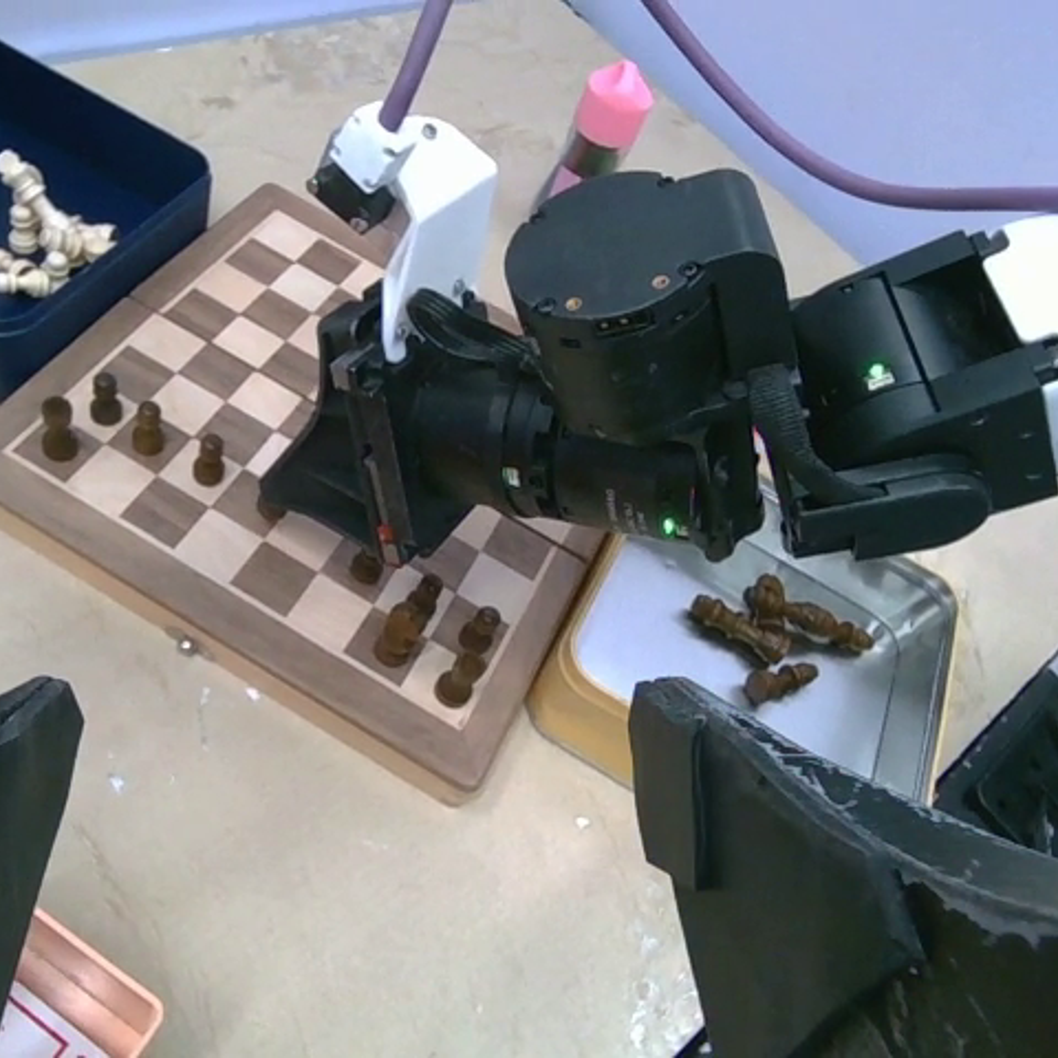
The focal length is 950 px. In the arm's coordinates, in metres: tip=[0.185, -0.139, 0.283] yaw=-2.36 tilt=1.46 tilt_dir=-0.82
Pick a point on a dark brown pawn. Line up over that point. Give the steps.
Dark brown pawn: pixel (60, 439)
Where the gripper would land: (224, 1005)
Error right in the picture: about -0.105 m
Error up in the picture: about 0.229 m
Picture right, in the arm's axes = (cos(yaw), sin(yaw)) = (cos(-2.36), sin(-2.36)) = (-0.710, -0.704)
Picture up, in the arm's axes = (-sin(yaw), cos(yaw)) = (0.704, -0.710)
Move = error right * picture right + error up * picture up = -0.105 * (-0.710, -0.704) + 0.229 * (0.704, -0.710) = (0.236, -0.089) m
New position = tip + move = (0.185, -0.139) + (0.236, -0.089) = (0.421, -0.228) m
Length of the move = sqrt(0.236^2 + (-0.089)^2) = 0.252 m
Already lined up (within 0.02 m)? 0.252 >= 0.02, so no
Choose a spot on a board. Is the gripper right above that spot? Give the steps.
Board: pixel (234, 578)
Where the gripper would land: (224, 1005)
Error right in the picture: about -0.018 m
Error up in the picture: about 0.175 m
Picture right, in the arm's axes = (cos(yaw), sin(yaw)) = (cos(-2.36), sin(-2.36)) = (-0.710, -0.704)
Picture up, in the arm's axes = (-sin(yaw), cos(yaw)) = (0.704, -0.710)
Move = error right * picture right + error up * picture up = -0.018 * (-0.710, -0.704) + 0.175 * (0.704, -0.710) = (0.136, -0.112) m
New position = tip + move = (0.185, -0.139) + (0.136, -0.112) = (0.321, -0.251) m
Length of the move = sqrt(0.136^2 + (-0.112)^2) = 0.176 m
Lined up (within 0.02 m)? 0.176 >= 0.02, so no
